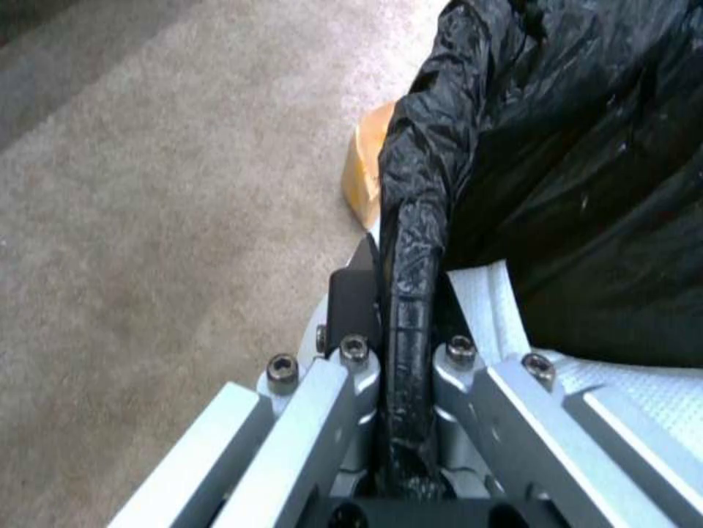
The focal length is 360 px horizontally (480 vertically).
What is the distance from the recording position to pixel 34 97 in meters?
0.502

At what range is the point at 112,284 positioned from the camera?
1.410ft

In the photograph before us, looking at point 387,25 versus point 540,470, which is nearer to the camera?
point 540,470

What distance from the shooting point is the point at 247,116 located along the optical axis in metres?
0.602

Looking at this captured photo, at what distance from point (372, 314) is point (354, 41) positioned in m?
0.764

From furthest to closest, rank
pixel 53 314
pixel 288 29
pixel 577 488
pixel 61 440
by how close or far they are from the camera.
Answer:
1. pixel 288 29
2. pixel 53 314
3. pixel 61 440
4. pixel 577 488

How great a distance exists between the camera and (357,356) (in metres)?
0.096

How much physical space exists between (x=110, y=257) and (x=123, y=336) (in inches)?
3.28

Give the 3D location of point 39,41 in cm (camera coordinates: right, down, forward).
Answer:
(-47.3, -25.2, 54.3)

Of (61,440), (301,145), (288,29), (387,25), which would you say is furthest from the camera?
(387,25)

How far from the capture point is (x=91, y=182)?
47.5cm

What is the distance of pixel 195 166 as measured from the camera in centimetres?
53.1

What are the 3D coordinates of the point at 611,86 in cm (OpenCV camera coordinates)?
(11.7, -5.9, 16.1)

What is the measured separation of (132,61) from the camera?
58.0cm

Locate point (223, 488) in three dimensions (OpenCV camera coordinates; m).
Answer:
(-0.025, 0.033, 0.070)

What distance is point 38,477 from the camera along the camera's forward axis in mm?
340

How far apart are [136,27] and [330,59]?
1.136 ft

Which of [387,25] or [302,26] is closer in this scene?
[302,26]

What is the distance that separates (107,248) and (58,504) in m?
0.215

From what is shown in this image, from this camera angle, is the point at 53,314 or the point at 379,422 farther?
the point at 53,314

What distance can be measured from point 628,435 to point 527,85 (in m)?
0.116

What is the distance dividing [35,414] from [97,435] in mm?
60

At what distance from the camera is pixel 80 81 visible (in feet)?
1.756
